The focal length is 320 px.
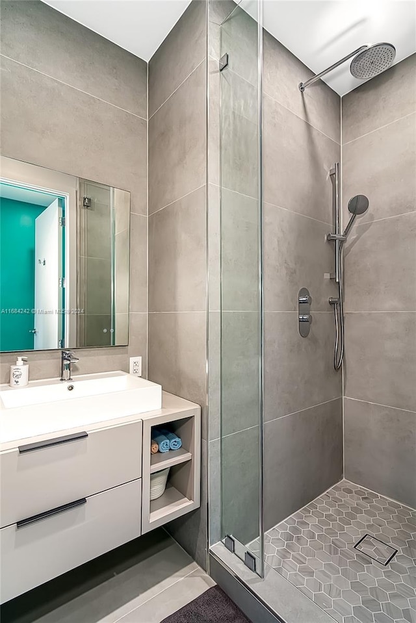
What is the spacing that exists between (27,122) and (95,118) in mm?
340

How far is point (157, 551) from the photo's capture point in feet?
4.87

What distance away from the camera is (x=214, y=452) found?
1396 mm

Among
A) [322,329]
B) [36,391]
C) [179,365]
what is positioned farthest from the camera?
[322,329]

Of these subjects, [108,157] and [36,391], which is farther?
[108,157]

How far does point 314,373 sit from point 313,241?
0.75m

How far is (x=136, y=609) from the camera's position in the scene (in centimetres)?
118

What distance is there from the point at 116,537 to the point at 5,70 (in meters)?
1.98

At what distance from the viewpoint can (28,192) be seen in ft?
4.66

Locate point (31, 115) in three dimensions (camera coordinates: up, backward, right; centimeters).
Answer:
(89, -144, -81)

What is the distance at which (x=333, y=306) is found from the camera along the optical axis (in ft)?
6.25

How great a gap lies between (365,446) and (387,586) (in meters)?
0.75

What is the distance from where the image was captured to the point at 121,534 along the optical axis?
3.89 feet

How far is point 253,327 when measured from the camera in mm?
1249

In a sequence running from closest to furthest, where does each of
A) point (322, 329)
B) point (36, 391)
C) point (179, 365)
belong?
point (36, 391) < point (179, 365) < point (322, 329)

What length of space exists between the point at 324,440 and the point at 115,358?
4.24ft

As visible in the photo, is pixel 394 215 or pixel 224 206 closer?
pixel 224 206

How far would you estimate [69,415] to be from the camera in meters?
1.12

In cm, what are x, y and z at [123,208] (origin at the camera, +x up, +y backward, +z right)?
(56, -173, -46)

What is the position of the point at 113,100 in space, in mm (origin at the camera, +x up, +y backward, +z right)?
(1135, -1701, -508)

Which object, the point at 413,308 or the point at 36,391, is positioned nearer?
the point at 36,391

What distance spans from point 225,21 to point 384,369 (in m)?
1.93

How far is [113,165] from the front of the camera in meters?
1.71
